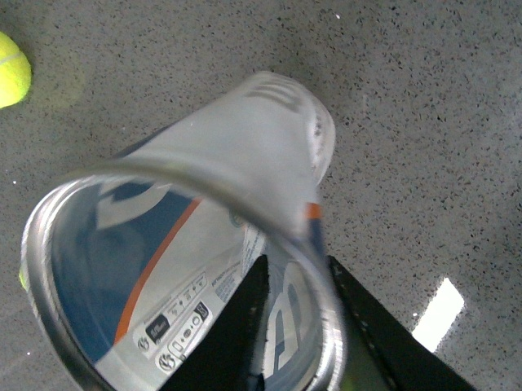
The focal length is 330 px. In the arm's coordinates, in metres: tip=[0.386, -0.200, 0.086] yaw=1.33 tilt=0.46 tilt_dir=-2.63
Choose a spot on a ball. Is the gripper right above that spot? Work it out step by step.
Ball: at (15, 67)
Spot straight below the gripper: (338, 190)
Offset right in the picture ≈ -0.269 m
Offset up in the picture ≈ 0.095 m
Picture right, in the arm's axes = (cos(yaw), sin(yaw)) = (cos(1.33), sin(1.33)) = (0.238, 0.971)
Picture up, in the arm's axes = (-sin(yaw), cos(yaw)) = (-0.971, 0.238)
Move = offset right × picture right + offset up × picture up = -0.269 × (0.238, 0.971) + 0.095 × (-0.971, 0.238) = (-0.156, -0.239) m
New position = tip + move = (0.386, -0.200) + (-0.156, -0.239) = (0.230, -0.439) m
Distance to move = √((-0.156)² + (-0.239)²) = 0.285 m
Lined up (within 0.02 m)? 0.285 ≥ 0.02, so no
